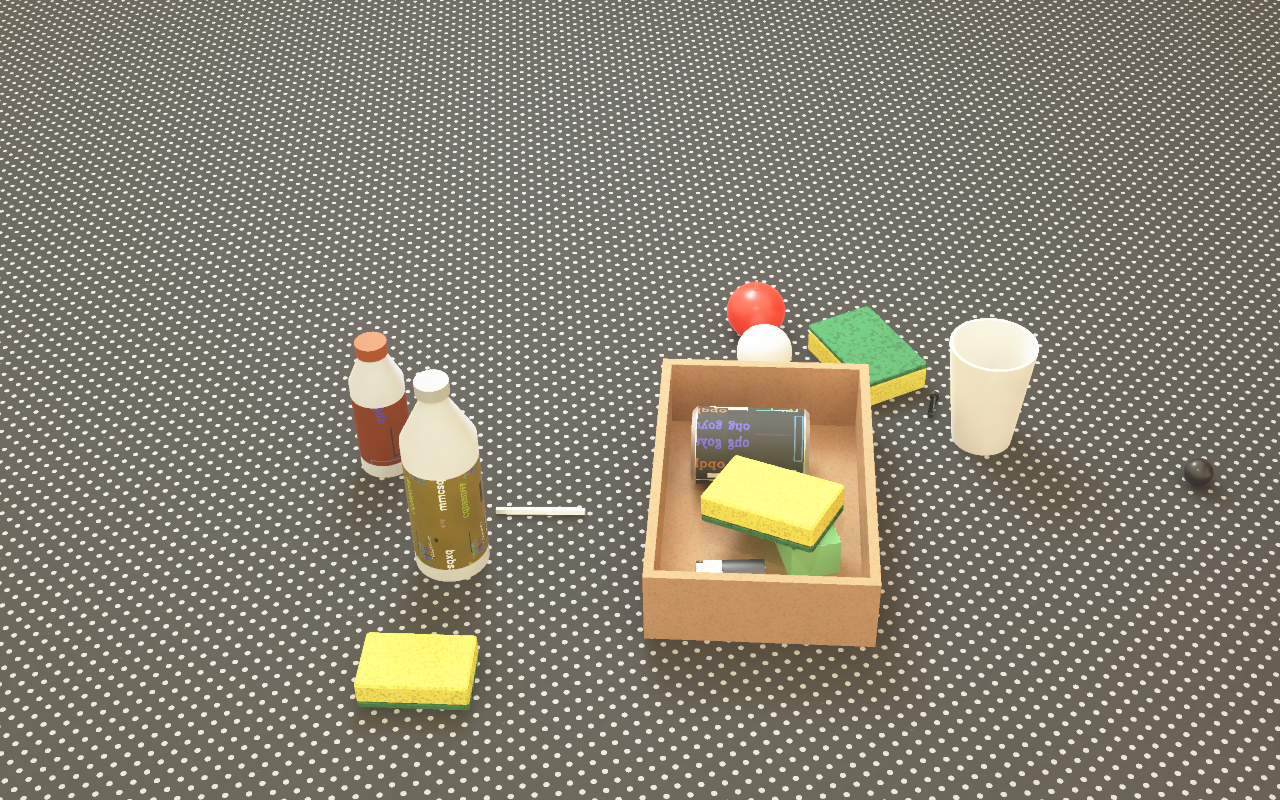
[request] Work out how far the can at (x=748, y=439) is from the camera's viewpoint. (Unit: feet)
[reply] around 5.1 ft
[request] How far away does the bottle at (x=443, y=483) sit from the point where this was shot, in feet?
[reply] around 4.7 ft
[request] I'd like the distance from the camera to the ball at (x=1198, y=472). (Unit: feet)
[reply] around 5.2 ft
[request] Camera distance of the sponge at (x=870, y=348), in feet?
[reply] around 5.7 ft
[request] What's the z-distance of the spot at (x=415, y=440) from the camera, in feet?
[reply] around 4.7 ft
